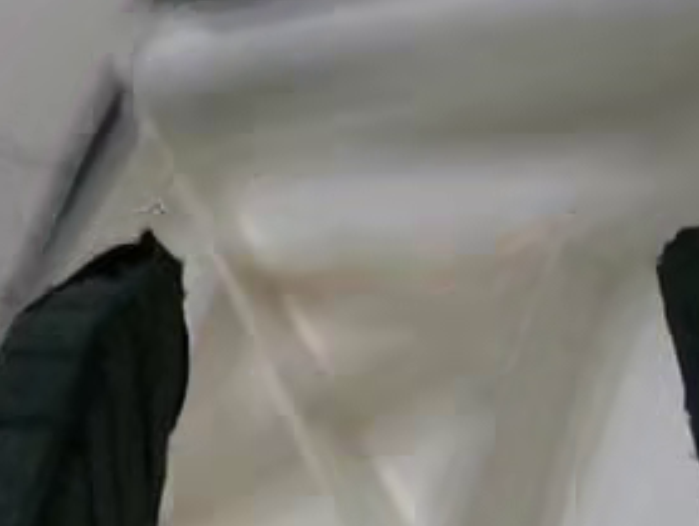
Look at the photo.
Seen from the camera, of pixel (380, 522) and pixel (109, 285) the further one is pixel (380, 522).
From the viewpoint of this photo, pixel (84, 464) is 74 millimeters away.
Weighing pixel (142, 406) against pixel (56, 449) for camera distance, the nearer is pixel (56, 449).
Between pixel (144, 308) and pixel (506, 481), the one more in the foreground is pixel (144, 308).
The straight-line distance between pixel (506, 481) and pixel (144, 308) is 166 millimeters.
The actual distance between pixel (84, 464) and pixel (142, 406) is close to 18 millimeters.
